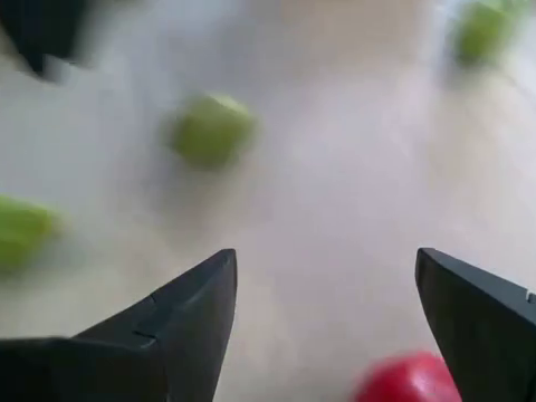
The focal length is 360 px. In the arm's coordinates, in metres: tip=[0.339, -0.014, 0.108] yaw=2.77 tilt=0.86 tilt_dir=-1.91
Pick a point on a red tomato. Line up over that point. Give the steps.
Red tomato: pixel (405, 374)
Where the gripper would land: (323, 330)
Offset right in the image ≈ 0.035 m
Offset up in the image ≈ -0.027 m
Image right, in the arm's axes = (cos(yaw), sin(yaw)) = (cos(2.77), sin(2.77)) = (-0.932, 0.363)
Image up, in the arm's axes = (-sin(yaw), cos(yaw)) = (-0.363, -0.932)
Move = offset right · image right + offset up · image up = 0.035 · (-0.932, 0.363) + (-0.027) · (-0.363, -0.932) = (-0.023, 0.038) m
Target = tip + move = (0.339, -0.014) + (-0.023, 0.038) = (0.316, 0.024) m
Length of the move = √((-0.023)² + 0.038²) = 0.044 m
Already lined up (within 0.02 m)? 0.044 ≥ 0.02, so no
